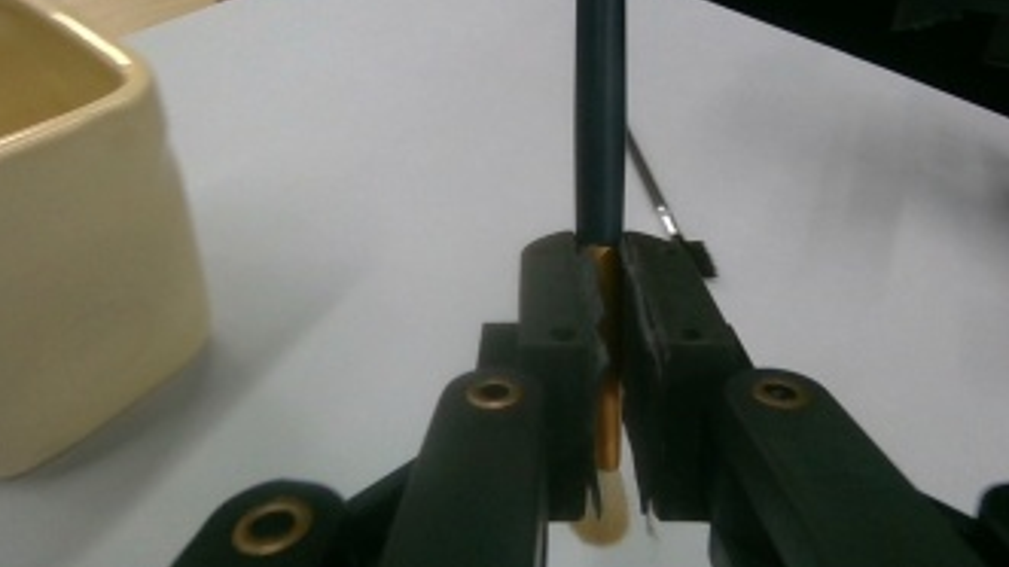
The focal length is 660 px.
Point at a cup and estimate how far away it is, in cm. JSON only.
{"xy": [50, 303], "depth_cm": 16.4}
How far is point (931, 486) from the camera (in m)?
0.26
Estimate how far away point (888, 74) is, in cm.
52.2
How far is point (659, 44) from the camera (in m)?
0.48
